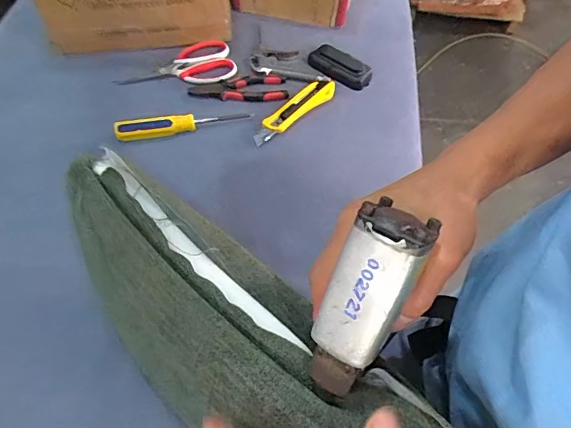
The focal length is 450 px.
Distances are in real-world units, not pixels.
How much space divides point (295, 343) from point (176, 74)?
0.587 meters

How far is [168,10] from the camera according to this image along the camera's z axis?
0.743 m

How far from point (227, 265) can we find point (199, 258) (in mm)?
22

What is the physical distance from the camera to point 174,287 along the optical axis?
13.10 inches

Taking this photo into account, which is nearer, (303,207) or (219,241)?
(219,241)

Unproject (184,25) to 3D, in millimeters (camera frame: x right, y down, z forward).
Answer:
(-171, -319, 765)

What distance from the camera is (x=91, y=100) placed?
2.436 feet

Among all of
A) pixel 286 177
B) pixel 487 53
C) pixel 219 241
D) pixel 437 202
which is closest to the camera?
pixel 437 202

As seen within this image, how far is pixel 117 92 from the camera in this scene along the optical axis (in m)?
0.751

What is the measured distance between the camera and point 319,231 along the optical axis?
1.969ft

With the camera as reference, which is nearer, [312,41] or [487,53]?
[312,41]

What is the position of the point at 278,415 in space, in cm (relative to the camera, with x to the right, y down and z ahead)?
(-0.5, 13.4, 30.2)

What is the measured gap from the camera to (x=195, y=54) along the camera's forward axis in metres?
0.784

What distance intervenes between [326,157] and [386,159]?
0.090 meters

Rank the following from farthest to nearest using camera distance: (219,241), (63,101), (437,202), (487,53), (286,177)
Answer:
(487,53), (63,101), (286,177), (219,241), (437,202)

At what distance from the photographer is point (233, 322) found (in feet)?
1.041

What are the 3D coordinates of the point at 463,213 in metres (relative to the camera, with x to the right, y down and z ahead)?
(0.112, -0.001, 0.284)

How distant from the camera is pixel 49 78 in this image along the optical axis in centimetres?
75.3

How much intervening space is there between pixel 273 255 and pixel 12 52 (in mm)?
643

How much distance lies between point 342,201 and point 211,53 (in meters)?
0.368

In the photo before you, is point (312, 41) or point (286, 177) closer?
point (286, 177)

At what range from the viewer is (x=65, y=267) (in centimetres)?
53.8

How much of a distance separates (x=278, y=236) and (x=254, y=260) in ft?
0.764
